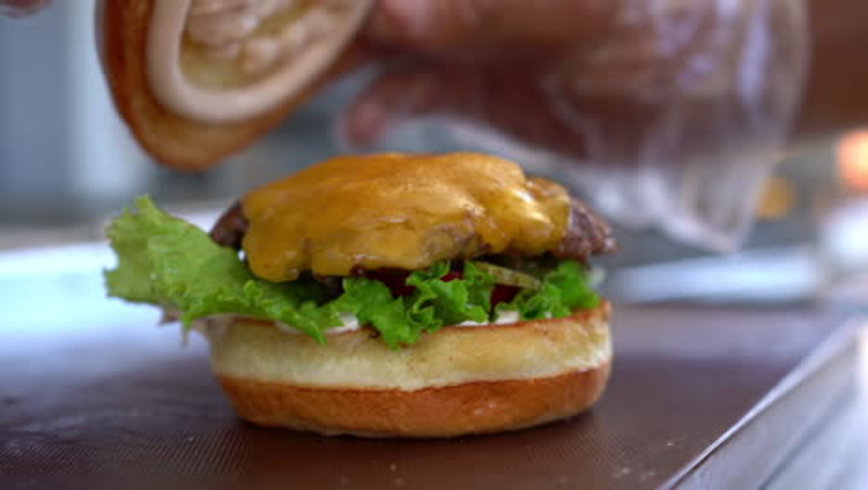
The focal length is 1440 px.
Taking depth into account, what's the distance between the golden brown bun at (414, 377) and the melted cheddar cheese at (397, 214)?
Answer: 1.7 inches.
Estimate how far from the lens the green lettuce leaf at (306, 301) is.
Answer: 15.2 inches.
What depth would a depth sensor at the camera report for the cheeseburger?
Answer: 14.7 inches.
Pixel (345, 362) — depth?
Answer: 14.8 inches.
What's the camera's distance to the melted cheddar cheese?
Answer: 14.5 inches.
Is the golden brown bun at (414, 377) less than 20 inches out from the lens? (yes/no)
Answer: Yes.
